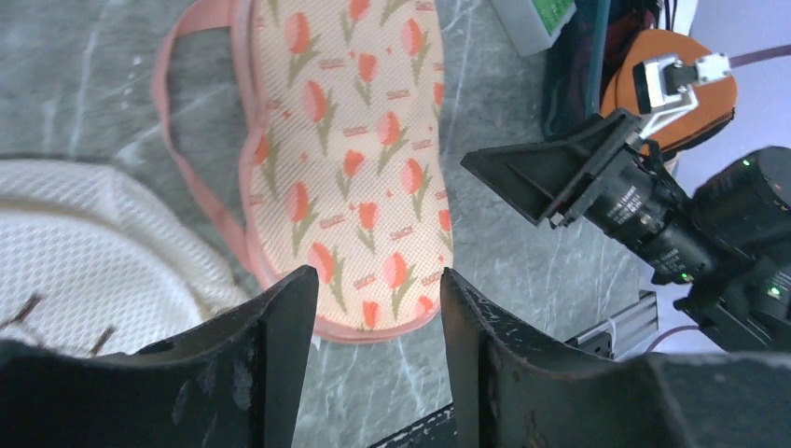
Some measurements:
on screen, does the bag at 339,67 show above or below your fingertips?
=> above
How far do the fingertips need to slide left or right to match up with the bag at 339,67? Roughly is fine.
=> left: 39 mm
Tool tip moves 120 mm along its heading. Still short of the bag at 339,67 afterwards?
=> yes
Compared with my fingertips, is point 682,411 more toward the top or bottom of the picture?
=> bottom
